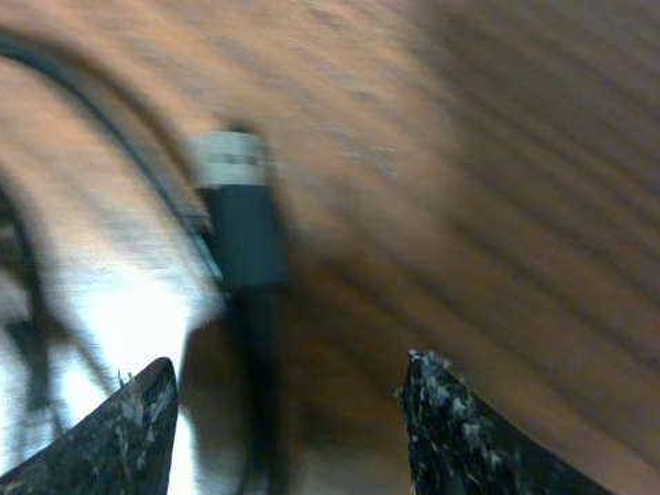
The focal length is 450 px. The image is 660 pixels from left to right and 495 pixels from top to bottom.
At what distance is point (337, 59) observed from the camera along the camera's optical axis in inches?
3.98

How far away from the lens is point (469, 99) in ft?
0.341

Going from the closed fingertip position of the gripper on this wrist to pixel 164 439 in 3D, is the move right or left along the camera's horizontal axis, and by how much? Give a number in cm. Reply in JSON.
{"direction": "left", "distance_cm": 2.4}

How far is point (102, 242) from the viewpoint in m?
0.097

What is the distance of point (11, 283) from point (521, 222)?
11.7cm

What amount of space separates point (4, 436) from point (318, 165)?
9.5 centimetres

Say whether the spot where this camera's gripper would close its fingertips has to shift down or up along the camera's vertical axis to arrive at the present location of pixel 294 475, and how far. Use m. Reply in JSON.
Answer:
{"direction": "down", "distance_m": 0.017}

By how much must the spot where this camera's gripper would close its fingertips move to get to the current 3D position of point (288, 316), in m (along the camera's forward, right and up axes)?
(0.006, 0.001, 0.019)

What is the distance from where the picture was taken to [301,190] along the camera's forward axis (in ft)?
0.330

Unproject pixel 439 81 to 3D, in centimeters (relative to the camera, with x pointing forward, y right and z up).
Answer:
(10.3, 2.4, 3.7)

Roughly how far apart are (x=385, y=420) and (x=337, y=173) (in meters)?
0.057

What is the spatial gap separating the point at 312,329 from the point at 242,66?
61 mm

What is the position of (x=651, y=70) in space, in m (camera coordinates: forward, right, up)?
(0.108, 0.072, 0.040)

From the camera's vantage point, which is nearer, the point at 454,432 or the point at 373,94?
the point at 454,432

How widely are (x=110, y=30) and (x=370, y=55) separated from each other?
0.195 feet

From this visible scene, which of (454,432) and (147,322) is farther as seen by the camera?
(147,322)

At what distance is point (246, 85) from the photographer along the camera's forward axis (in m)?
0.099

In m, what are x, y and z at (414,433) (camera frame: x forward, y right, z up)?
(0.098, 0.018, -0.040)

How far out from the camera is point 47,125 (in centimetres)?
9.5

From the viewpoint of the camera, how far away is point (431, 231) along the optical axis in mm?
103

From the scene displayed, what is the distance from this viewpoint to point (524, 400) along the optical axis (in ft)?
0.347

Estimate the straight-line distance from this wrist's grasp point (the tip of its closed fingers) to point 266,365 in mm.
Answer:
11

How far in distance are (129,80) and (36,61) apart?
0.022 m

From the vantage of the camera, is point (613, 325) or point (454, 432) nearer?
point (454, 432)

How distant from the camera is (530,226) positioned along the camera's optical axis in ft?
0.346
